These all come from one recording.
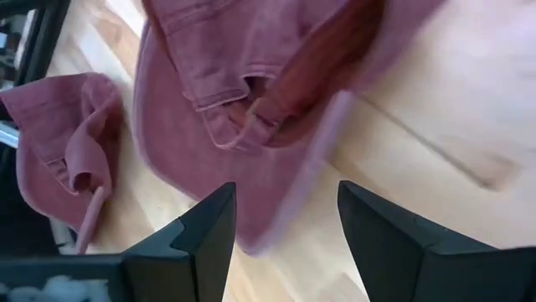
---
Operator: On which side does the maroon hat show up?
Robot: left
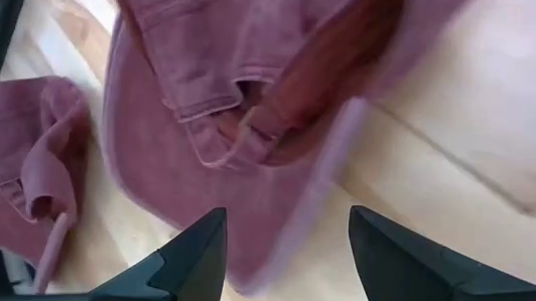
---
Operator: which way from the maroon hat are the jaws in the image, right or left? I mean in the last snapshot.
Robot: right
